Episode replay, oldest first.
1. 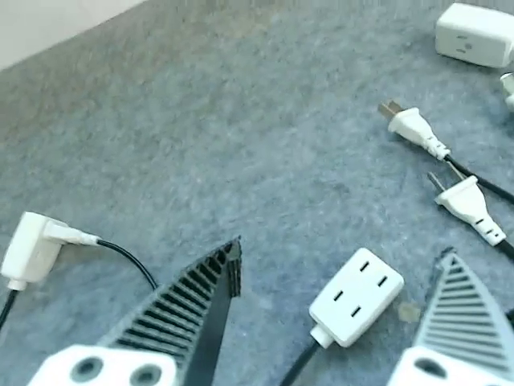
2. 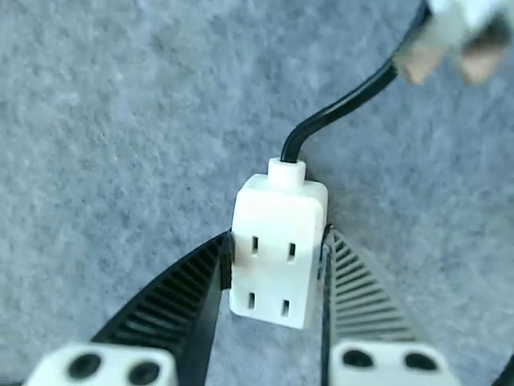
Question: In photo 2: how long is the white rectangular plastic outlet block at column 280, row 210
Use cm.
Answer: Roughly 5.7 centimeters.

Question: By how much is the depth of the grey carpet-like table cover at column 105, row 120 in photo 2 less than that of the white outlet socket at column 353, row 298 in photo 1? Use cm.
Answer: 5.7 centimeters.

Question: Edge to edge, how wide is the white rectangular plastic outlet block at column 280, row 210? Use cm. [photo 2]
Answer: Roughly 3.0 centimeters.

